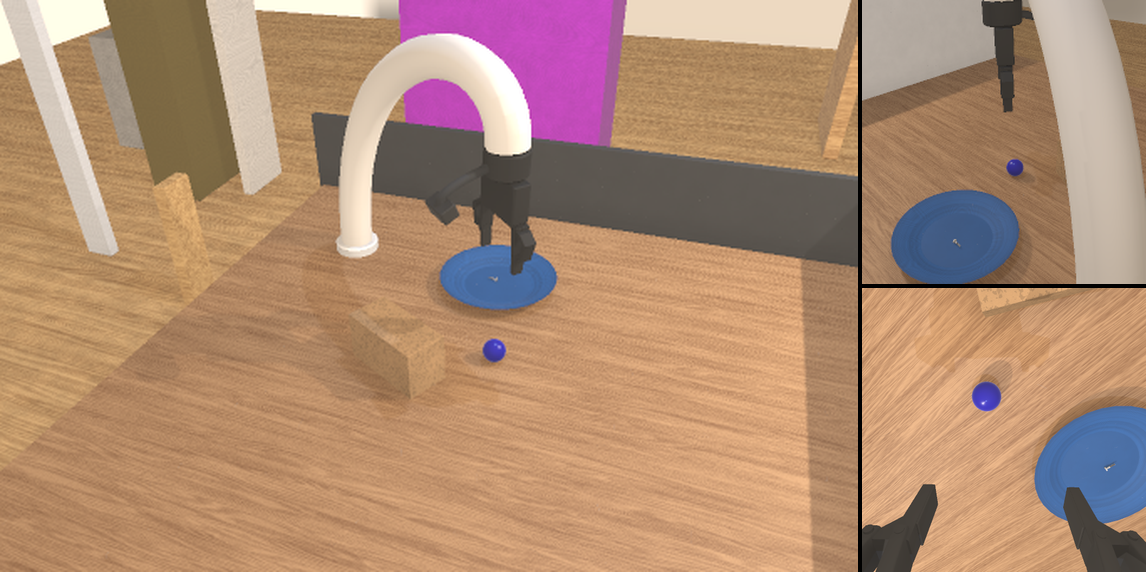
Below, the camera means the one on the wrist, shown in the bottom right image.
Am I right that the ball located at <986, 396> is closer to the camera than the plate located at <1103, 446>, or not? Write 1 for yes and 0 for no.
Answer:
1
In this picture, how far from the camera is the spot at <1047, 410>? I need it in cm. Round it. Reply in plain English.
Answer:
From the viewpoint of this photo, the spot at <1047, 410> is 32 centimeters away.
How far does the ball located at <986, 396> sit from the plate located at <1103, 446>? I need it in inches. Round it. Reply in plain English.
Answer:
A straight line from the plate located at <1103, 446> to the ball located at <986, 396> would be 8 inches long.
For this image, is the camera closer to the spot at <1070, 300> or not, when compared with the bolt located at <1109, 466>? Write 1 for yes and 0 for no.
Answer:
1
